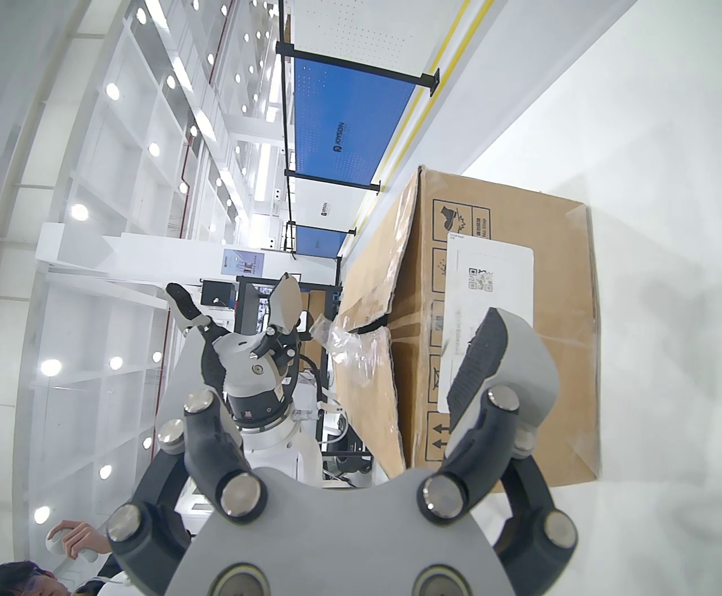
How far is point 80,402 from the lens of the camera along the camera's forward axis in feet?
10.10

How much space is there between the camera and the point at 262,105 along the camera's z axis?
5.15 metres

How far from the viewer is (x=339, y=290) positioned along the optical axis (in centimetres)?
101.7

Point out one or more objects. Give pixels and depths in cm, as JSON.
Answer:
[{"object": "white label", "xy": [488, 264], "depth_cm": 20.4}]

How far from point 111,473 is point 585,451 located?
5.37 m

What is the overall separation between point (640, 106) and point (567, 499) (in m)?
0.34

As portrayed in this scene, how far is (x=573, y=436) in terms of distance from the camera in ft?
0.65

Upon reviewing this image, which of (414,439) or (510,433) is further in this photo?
(414,439)

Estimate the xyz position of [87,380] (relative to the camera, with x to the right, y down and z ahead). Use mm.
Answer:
(-3357, 1087, 3167)

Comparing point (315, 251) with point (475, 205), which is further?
point (315, 251)

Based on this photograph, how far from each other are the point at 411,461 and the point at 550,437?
108mm

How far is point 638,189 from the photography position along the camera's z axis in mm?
194

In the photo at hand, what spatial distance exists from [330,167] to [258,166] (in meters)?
3.88

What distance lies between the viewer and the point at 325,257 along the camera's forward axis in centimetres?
382.2

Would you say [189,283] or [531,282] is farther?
[189,283]

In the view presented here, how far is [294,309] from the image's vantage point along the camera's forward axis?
10.47 inches

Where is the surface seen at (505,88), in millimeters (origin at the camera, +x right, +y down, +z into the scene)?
(616, -851, 1091)

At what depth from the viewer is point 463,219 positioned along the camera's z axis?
8.11 inches
